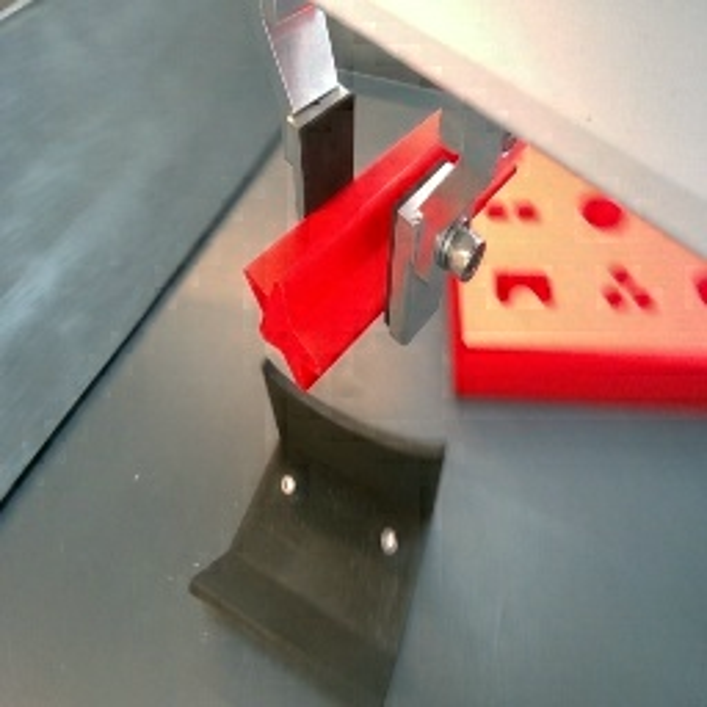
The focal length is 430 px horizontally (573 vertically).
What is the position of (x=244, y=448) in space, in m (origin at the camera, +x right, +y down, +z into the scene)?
(-0.077, 0.055, 0.329)

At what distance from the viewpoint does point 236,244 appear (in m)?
0.439

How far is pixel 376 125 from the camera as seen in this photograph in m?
0.526

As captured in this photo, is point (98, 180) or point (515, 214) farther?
point (98, 180)

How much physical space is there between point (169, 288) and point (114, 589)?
0.211 meters

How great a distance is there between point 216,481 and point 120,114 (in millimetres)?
286

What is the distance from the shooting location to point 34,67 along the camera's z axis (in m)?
0.373

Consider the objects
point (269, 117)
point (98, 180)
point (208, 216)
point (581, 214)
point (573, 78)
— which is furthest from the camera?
point (269, 117)

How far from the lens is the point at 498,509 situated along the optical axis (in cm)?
29.7

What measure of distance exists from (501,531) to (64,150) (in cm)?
42.6

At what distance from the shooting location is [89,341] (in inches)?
14.25

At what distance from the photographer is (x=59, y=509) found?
1.030 ft

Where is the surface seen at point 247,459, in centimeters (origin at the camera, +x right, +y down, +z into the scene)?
(-7.4, 6.0, 32.5)

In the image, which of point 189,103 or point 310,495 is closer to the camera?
point 310,495

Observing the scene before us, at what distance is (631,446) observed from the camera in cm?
31.3

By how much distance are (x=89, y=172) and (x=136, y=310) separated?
102 millimetres

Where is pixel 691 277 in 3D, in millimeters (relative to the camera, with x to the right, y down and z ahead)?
(259, -43, 320)

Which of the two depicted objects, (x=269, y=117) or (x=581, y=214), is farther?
(x=269, y=117)

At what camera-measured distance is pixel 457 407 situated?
1.103 ft

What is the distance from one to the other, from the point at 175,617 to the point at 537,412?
0.914 feet

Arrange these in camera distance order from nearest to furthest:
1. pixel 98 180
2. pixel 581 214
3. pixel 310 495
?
pixel 310 495 → pixel 581 214 → pixel 98 180

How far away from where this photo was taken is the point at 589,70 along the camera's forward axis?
0.059 m

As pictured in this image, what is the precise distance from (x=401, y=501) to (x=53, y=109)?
388 mm
